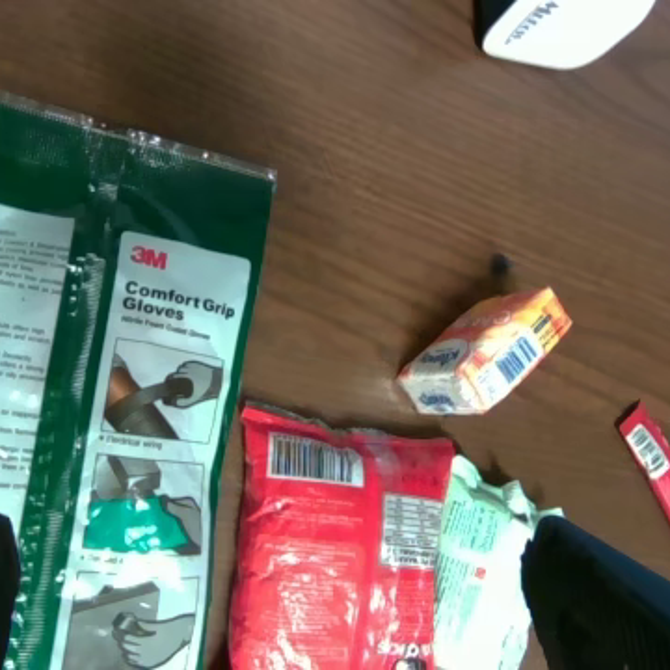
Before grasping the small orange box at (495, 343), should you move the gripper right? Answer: yes
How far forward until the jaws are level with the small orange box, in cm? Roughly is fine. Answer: Roughly 18 cm.
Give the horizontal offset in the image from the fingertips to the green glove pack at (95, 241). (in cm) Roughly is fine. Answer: Just about 7 cm left.
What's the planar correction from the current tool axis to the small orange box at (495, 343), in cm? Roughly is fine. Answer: It's 11 cm right and 5 cm down.
